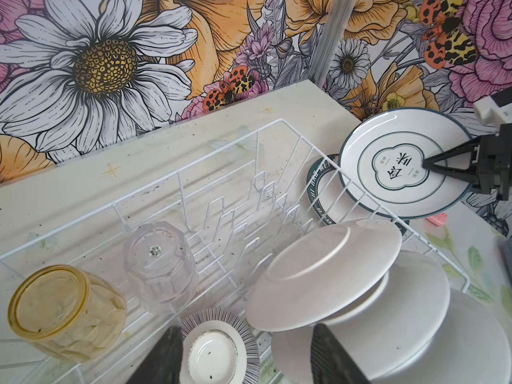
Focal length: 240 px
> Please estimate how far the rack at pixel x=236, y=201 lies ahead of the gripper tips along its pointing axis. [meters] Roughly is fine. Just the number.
0.34
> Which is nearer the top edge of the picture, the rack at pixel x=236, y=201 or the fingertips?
the rack at pixel x=236, y=201
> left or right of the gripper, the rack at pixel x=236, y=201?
left
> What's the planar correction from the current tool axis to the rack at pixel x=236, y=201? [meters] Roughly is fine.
0.02 left, then 0.11 down
